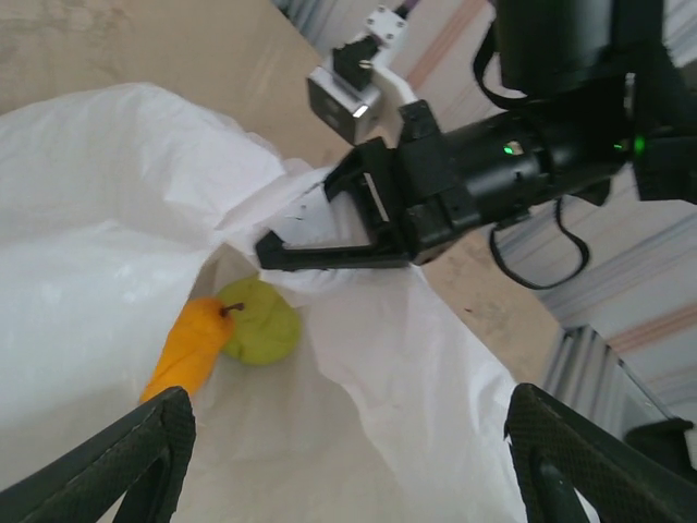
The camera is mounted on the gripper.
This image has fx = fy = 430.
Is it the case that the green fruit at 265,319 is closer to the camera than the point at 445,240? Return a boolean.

false

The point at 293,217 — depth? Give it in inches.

Approximately 8.7 in.

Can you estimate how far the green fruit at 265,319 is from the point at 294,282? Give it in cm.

That's roughly 9.6 cm.

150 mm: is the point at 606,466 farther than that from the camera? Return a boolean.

false

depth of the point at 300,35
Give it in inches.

The point at 300,35 sits about 27.1 in away.

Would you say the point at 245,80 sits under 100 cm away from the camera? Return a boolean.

true

